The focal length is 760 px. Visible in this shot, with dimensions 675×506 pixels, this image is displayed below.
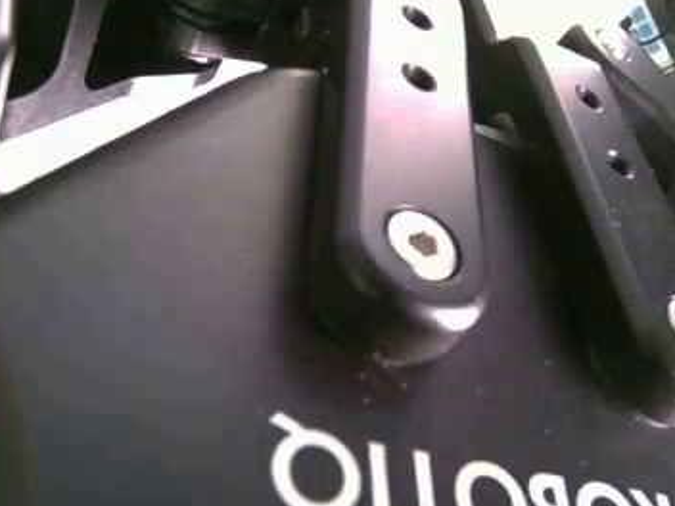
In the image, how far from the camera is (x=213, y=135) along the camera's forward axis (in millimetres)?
82

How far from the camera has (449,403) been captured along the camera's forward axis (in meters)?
0.071

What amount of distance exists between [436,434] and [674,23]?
53.23 inches

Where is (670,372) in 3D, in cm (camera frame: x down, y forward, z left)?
(1.3, 7.8, -3.5)

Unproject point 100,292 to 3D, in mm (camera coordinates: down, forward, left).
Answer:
(3, 64, 20)

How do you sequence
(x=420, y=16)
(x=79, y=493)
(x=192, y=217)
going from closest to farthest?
(x=79, y=493) → (x=192, y=217) → (x=420, y=16)

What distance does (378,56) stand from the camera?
0.094 meters

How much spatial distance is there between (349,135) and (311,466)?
0.036 meters

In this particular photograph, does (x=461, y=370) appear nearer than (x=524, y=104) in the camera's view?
Yes

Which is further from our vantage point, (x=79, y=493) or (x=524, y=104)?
(x=524, y=104)

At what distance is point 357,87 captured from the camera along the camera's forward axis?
88 millimetres

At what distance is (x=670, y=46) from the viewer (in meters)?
1.281

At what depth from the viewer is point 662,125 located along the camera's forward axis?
122 millimetres

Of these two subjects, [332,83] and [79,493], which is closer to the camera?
[79,493]

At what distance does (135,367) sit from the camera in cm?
6.1

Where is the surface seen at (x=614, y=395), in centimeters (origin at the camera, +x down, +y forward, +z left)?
(1.6, 8.2, -3.0)

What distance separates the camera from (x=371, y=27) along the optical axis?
9.8 cm

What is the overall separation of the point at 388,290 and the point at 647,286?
34 mm

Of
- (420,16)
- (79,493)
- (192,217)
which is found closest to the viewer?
(79,493)

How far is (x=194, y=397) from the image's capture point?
6.1 centimetres

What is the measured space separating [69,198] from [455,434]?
0.041 meters

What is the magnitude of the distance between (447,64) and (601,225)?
1.16 inches
